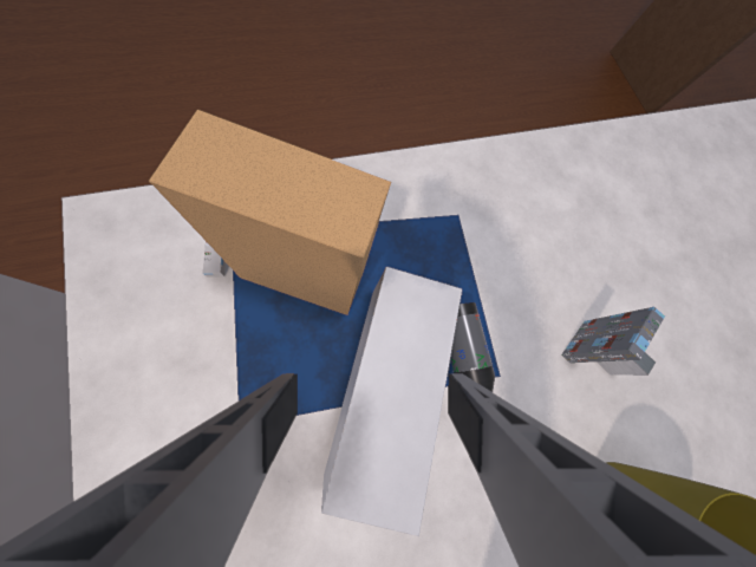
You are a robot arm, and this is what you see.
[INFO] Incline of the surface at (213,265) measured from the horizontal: 0 degrees
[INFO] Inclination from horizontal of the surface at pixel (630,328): 90 degrees
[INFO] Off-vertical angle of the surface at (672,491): 2 degrees
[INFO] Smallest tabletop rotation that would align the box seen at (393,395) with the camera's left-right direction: 76 degrees
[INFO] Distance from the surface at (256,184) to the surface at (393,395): 215mm
